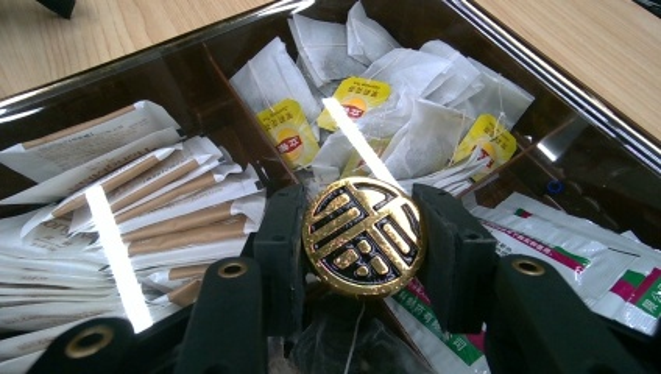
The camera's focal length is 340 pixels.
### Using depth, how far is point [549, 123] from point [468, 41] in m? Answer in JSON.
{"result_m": 0.059}

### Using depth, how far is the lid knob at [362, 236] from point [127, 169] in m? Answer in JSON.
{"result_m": 0.113}

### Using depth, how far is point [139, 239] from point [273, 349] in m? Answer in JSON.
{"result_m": 0.067}

